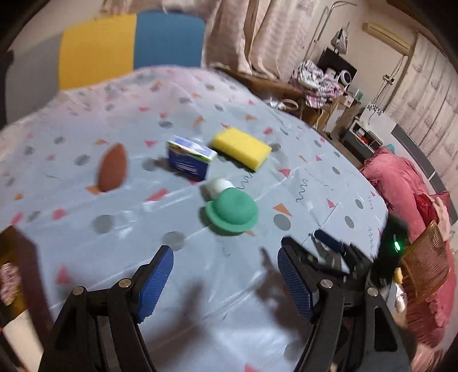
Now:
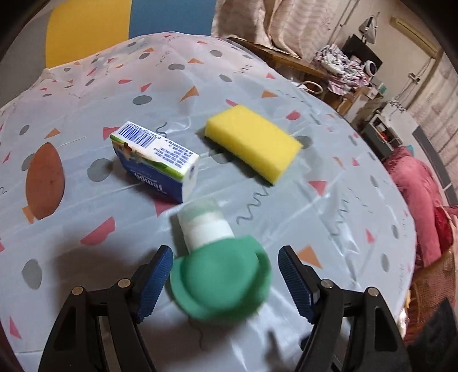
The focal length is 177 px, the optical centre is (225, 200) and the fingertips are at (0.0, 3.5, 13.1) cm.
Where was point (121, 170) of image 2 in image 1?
[165, 164]
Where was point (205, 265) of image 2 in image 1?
[225, 198]
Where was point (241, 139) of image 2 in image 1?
[235, 147]
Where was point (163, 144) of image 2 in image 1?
[198, 147]
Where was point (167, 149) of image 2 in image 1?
[201, 149]
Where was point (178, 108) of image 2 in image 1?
[194, 130]
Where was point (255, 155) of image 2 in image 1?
[244, 155]
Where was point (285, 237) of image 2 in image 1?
[265, 199]
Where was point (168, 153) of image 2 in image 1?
[201, 151]
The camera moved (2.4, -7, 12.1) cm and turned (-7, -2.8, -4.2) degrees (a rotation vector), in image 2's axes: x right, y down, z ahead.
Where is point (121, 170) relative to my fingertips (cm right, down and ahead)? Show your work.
Match in image 1: (165, 164)
Lens distortion: too large to triangulate
Depth by eye ~ 15.5 cm
Right of the camera ~ -10.5 cm
Down from the camera ~ -3.1 cm
From the fingertips = (right, down, depth) - fingertips = (-10.5, -3.1, 15.5) - (0.0, 3.5, 13.1) = (-10.5, -6.6, 2.4) cm
Would the fingertips close on that exact spot? no
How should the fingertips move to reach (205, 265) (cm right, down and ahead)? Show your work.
Match in image 1: (225, 198)
Lens distortion: small
Without the rotation = (225, 198) rotated by (7, 2.8, 4.2) degrees = (235, 177)
Parallax in y = 177 - 265 = -88 px
Pixels from centre = 177 - 200 = -23 px
Depth = (focal length * move down - pixels from centre * move ahead) / parallax = (177 * (-7) - (-23) * 12.1) / (-88) = (-1239 - (-278.3)) / (-88) = -960.7 / (-88) = 10.9 cm
Right of the camera ~ -1.2 cm
Down from the camera ~ 4.3 cm
From the fingertips = (right, down, depth) - fingertips = (-1.2, 4.3, 10.9) - (0.0, 3.5, 13.1) = (-1.2, 0.8, -2.2) cm
Would the fingertips close on that exact spot? yes
